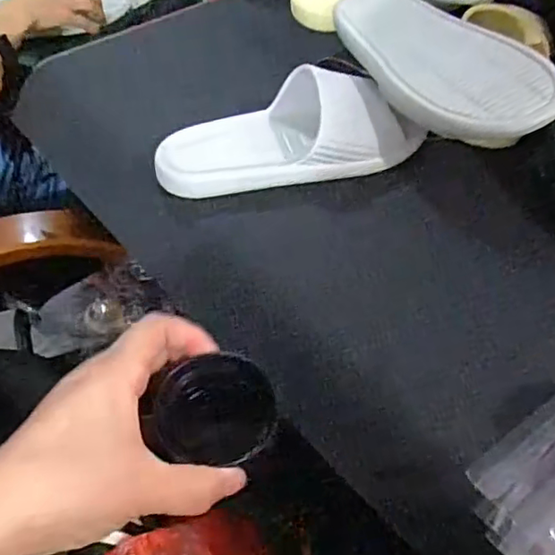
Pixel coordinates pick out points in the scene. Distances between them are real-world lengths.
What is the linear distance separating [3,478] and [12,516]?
1.5 centimetres

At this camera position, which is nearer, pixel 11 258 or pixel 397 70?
pixel 397 70

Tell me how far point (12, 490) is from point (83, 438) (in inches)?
1.28

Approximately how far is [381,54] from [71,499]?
0.436m

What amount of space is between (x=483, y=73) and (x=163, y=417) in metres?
0.365

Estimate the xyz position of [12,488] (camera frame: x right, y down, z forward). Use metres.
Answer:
(-0.104, 0.082, 0.228)

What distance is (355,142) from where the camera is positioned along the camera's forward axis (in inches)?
20.06

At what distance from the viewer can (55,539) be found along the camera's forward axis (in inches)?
9.04

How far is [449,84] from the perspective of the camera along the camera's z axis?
47.2 centimetres

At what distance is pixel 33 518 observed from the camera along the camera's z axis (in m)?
0.226

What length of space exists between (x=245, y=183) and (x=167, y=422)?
0.861ft

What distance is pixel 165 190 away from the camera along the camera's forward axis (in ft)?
1.678

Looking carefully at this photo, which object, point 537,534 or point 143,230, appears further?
point 143,230

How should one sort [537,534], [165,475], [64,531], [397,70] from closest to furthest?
1. [64,531]
2. [165,475]
3. [537,534]
4. [397,70]

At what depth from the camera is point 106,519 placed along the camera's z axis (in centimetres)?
23.9

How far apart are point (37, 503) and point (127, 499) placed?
0.115ft

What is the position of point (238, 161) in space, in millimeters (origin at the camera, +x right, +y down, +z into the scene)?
(-35, -104, 521)

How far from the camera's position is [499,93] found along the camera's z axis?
45.5 cm

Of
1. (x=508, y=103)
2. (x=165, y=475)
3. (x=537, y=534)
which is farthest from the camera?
(x=508, y=103)

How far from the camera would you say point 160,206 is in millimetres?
520

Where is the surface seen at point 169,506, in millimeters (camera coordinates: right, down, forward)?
(-46, 98, 250)

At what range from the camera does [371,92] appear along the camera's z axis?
527 millimetres

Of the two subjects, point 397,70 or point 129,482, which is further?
point 397,70
